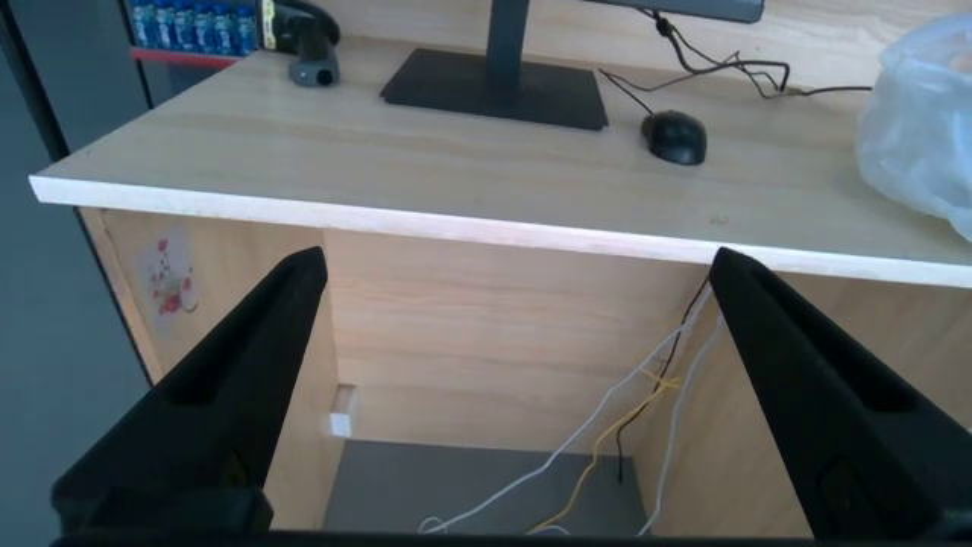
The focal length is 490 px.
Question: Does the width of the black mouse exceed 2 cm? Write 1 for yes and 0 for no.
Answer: 1

